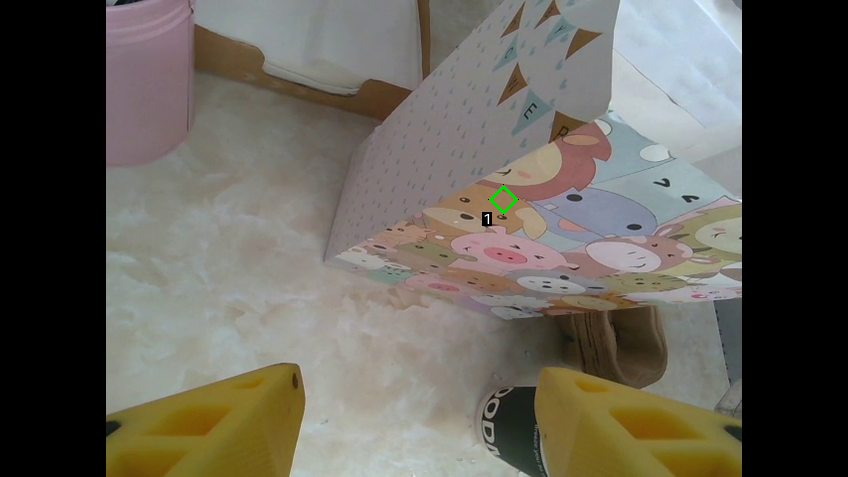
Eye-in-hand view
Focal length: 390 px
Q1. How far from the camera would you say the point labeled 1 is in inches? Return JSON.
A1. {"estimate_in": 6.4}

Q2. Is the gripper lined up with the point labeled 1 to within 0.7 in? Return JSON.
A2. {"estimate": false}

